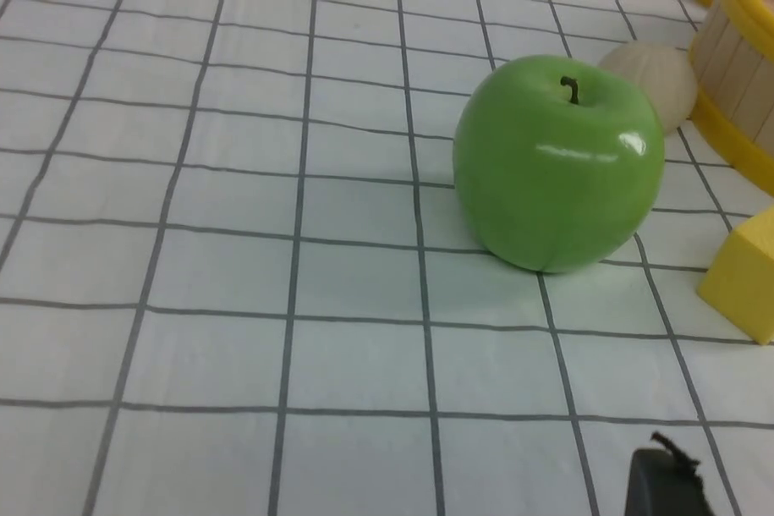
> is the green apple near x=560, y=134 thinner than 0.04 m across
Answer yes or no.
No
